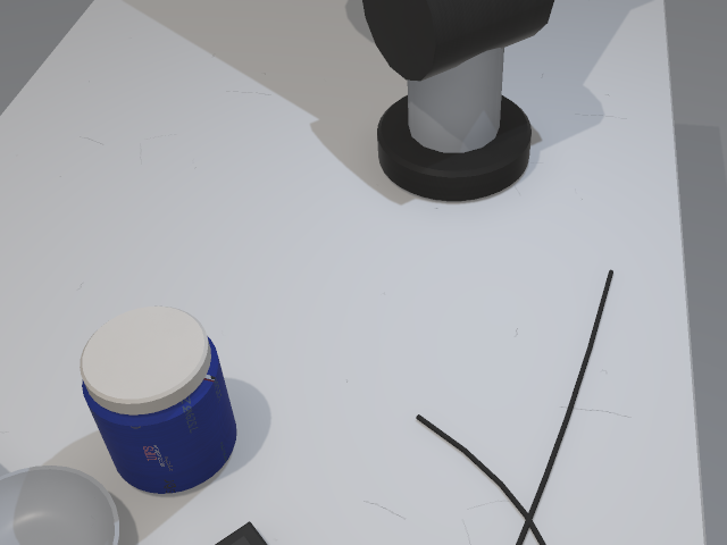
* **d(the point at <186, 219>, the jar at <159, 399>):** 30.2 centimetres
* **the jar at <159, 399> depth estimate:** 55.1 centimetres
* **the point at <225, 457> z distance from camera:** 62.6 centimetres
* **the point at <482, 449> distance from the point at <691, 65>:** 213.3 centimetres
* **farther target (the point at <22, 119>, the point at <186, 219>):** The point at <22, 119>
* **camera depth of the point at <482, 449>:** 63.1 centimetres
